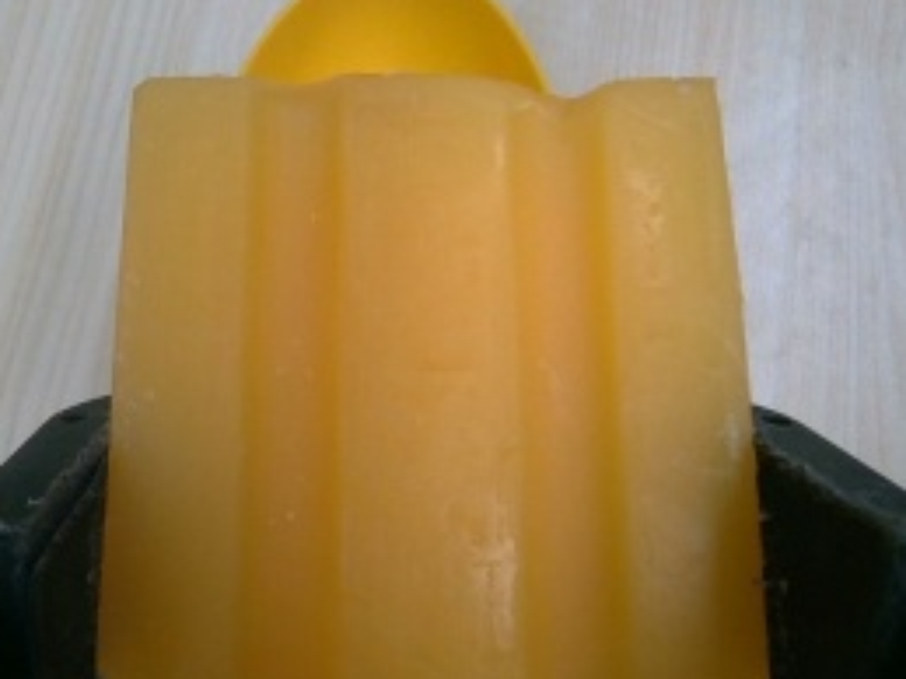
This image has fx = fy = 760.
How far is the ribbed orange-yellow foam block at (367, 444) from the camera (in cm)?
7.8
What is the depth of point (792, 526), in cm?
7.6
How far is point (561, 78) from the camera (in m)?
0.218
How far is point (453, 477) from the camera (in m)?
0.074
